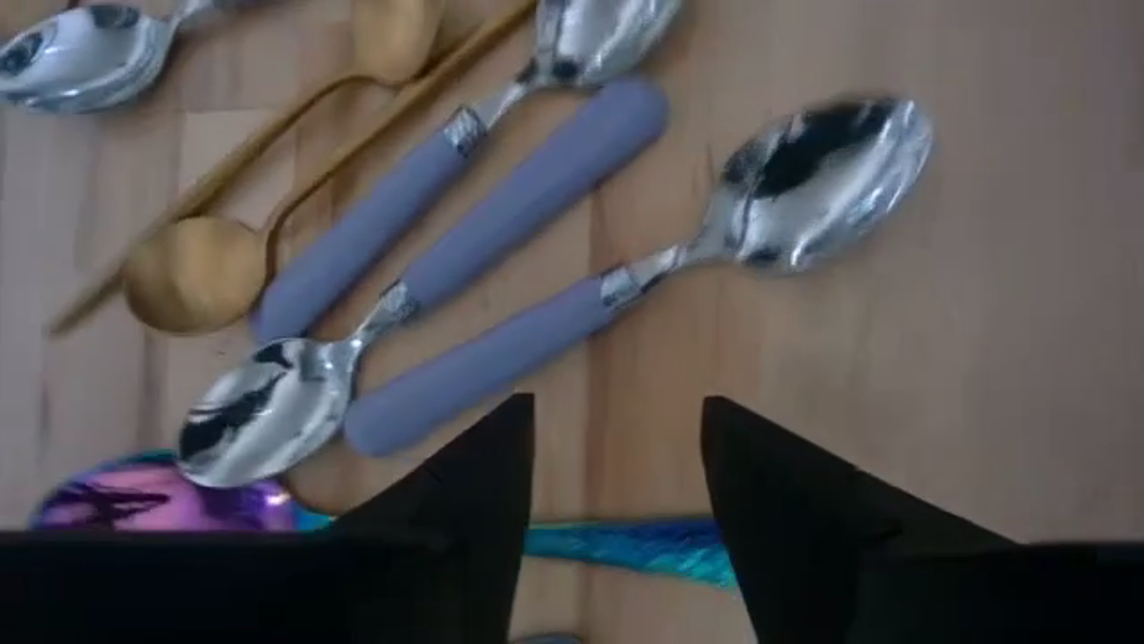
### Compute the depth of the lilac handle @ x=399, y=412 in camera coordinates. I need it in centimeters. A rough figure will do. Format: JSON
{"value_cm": 17}

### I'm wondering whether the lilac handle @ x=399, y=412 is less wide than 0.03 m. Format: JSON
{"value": true}

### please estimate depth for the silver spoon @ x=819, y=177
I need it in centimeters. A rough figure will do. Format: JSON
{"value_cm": 14}

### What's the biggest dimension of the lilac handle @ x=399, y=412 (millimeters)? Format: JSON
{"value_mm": 84}

